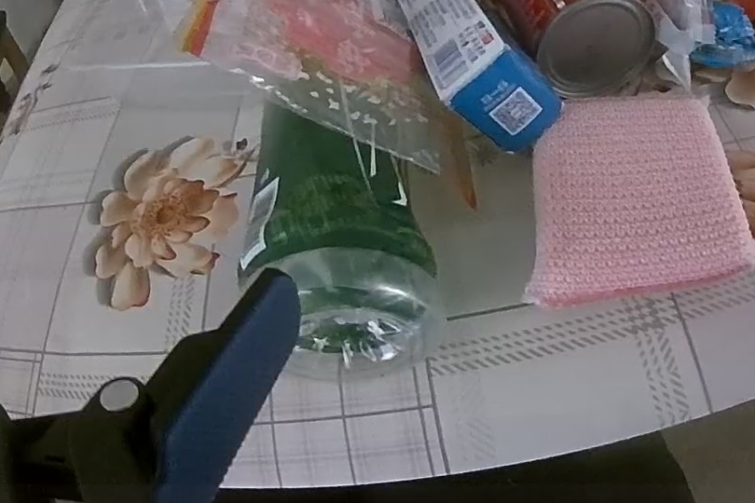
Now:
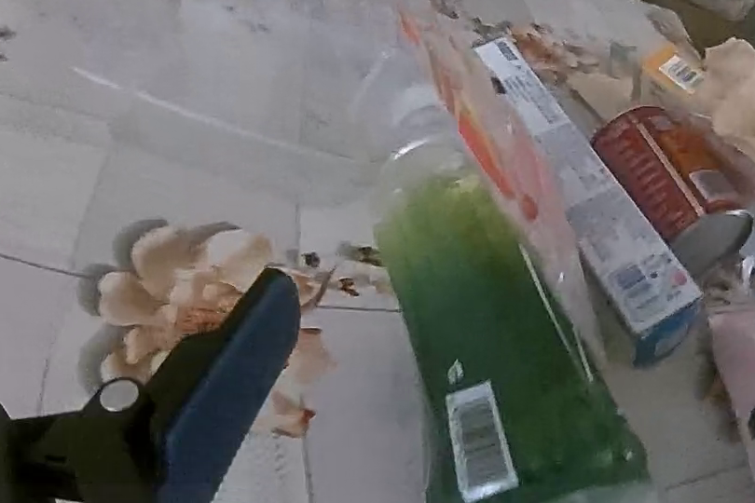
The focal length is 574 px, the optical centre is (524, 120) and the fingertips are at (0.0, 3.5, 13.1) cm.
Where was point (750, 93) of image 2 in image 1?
out of view
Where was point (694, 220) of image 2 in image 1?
[556, 14]
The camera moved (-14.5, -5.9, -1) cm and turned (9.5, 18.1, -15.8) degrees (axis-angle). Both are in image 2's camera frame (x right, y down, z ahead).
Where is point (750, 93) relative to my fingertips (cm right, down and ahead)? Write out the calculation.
Same point in image 1: out of view, so can't triangulate
Estimated depth ~ 27.0 cm
Right of the camera ~ 11.3 cm
Down from the camera ~ -1.3 cm
From the fingertips = (right, down, depth) - fingertips = (11.3, -1.3, 27.0) - (0.0, 3.5, 13.1) = (11.3, -4.8, 13.9) cm
Between the fingers? no
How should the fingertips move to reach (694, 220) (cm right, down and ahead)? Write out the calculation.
Same point in image 1: (556, 14)
Lens distortion: small
With the camera's turn undone = (556, 14) rotated by (-9.5, -18.1, 15.8) degrees = (389, 96)
Disparity in x = 389 - 694 = -305 px
Pixels from centre = 389 - 524 = -135 px
Depth = (focal length * move right - pixels from centre * move ahead) / disparity = (574 * (-14.5) - (-135) * (-1)) / (-305) = (-8323 - 135) / (-305) = -8458 / (-305) = 27.7 cm
Right of the camera ~ 8.6 cm
Down from the camera ~ 5.0 cm
From the fingertips = (right, down, depth) - fingertips = (8.6, 5.0, 27.7) - (0.0, 3.5, 13.1) = (8.6, 1.5, 14.6) cm
Between the fingers? no
